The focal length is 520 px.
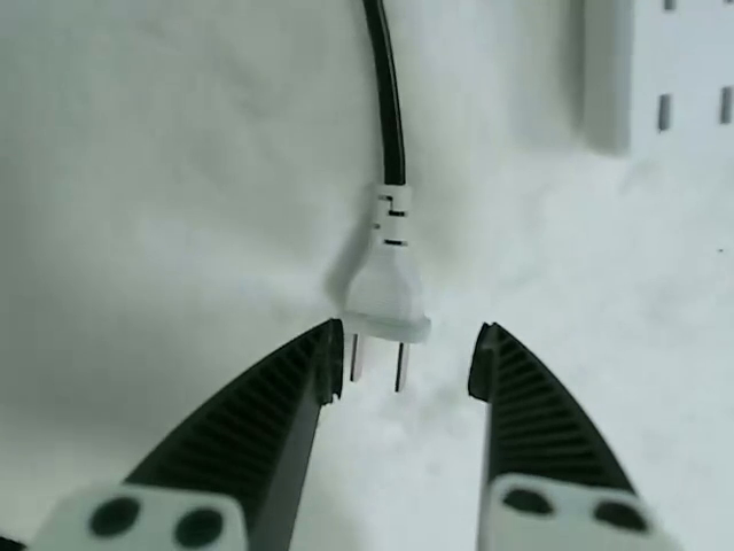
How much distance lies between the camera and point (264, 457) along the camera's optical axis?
88mm

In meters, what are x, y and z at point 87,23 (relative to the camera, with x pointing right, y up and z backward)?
(-0.064, 0.057, -0.123)

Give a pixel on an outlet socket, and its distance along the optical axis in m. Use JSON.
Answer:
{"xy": [658, 69], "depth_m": 0.103}

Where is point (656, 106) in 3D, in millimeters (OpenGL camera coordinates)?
(60, 33, -105)

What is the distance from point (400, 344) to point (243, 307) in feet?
0.151

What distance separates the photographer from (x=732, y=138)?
12.6cm

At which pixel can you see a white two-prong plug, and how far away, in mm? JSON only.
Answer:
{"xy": [389, 301], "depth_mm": 143}

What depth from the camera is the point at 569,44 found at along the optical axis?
12.0cm

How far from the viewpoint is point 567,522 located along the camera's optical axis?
71 millimetres

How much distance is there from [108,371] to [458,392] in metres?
0.104

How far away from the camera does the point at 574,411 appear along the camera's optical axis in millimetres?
95

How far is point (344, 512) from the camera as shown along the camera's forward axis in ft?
0.567

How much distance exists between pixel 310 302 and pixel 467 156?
57 mm

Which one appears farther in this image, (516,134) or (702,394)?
(702,394)

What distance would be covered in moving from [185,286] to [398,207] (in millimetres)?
63

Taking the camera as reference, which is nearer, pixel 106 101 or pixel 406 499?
pixel 106 101

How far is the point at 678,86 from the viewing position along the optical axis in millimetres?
104

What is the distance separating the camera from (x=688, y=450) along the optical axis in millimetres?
159
